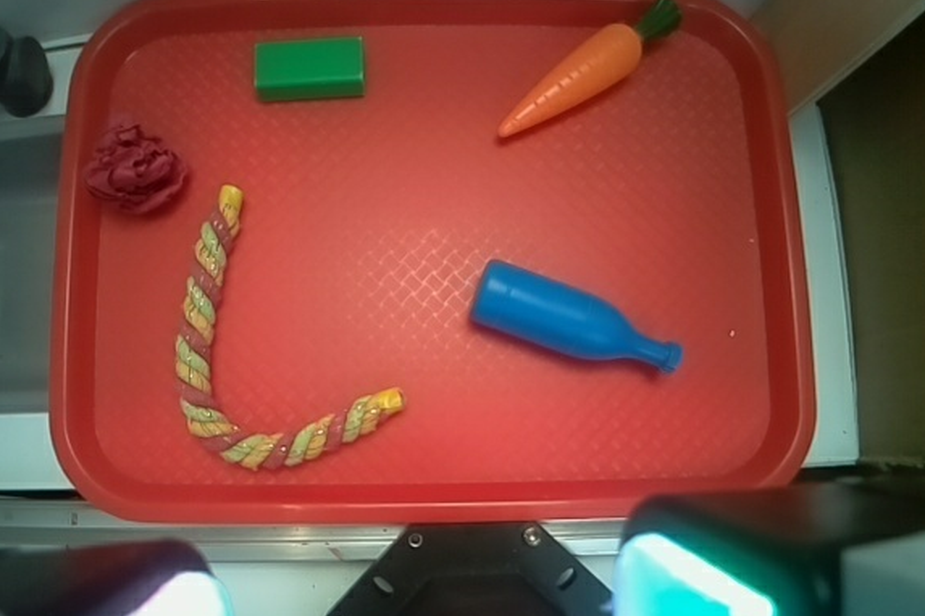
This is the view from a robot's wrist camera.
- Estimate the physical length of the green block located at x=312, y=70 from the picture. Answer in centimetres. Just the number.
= 5.9
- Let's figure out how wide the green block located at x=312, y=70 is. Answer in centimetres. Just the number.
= 3.3
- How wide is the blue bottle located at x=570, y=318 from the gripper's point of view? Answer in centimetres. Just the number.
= 3.2
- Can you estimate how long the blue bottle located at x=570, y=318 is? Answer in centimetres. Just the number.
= 10.8
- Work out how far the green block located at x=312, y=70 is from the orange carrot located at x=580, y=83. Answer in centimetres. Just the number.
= 14.0
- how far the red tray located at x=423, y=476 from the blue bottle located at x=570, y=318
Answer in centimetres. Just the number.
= 10.7
